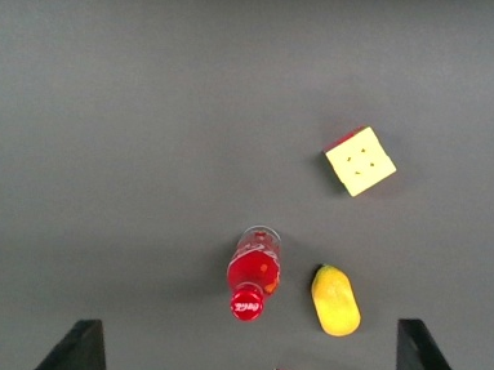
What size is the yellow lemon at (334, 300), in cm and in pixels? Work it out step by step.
Actual size ~ 8.2 cm
Endpoints: (323, 266), (345, 334)
Size in pixels = sqrt((345 - 323)**2 + (334 - 266)**2) = 71 px
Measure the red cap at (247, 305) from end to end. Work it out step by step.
Actual size ~ 3.1 cm
Endpoints: (247, 284), (247, 320)
Size in pixels = 320 - 284 = 36 px
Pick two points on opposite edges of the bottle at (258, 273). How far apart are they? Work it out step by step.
Actual size ~ 5.2 cm
Endpoints: (227, 273), (279, 273)
Size in pixels = 279 - 227 = 52 px
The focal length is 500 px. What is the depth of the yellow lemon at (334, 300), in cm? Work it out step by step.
Depth = focal length * actual size / size in pixels = 500 * 8.2 / 71 = 57.7 cm
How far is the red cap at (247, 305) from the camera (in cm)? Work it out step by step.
Depth = focal length * actual size / size in pixels = 500 * 3.1 / 36 = 43.1 cm
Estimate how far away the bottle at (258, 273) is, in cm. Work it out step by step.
Depth = focal length * actual size / size in pixels = 500 * 5.2 / 52 = 50.0 cm
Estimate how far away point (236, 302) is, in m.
0.423
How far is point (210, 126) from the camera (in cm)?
59.5
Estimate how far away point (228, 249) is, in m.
0.608
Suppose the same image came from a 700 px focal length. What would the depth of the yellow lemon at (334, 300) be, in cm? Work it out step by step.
Depth = focal length * actual size / size in pixels = 700 * 8.2 / 71 = 80.8 cm
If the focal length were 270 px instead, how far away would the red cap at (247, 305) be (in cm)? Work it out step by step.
Depth = focal length * actual size / size in pixels = 270 * 3.1 / 36 = 23.2 cm
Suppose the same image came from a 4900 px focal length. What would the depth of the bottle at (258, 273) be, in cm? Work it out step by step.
Depth = focal length * actual size / size in pixels = 4900 * 5.2 / 52 = 490.0 cm
